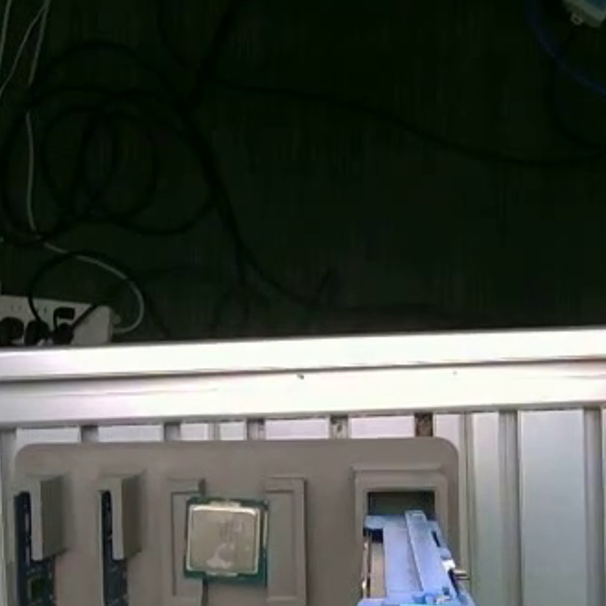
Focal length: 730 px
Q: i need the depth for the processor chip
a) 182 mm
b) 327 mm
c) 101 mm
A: b
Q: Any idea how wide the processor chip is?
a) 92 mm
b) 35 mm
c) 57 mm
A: b
